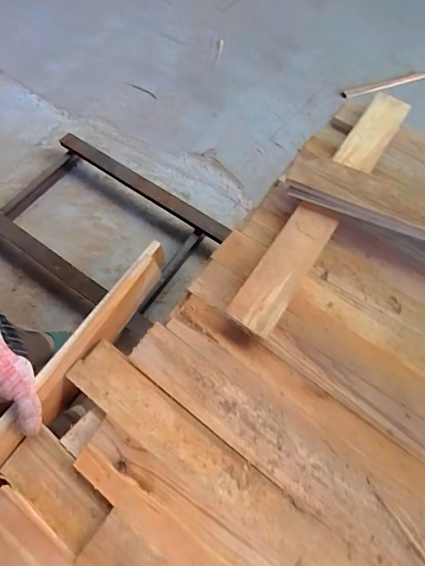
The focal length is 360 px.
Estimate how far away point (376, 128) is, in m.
0.602
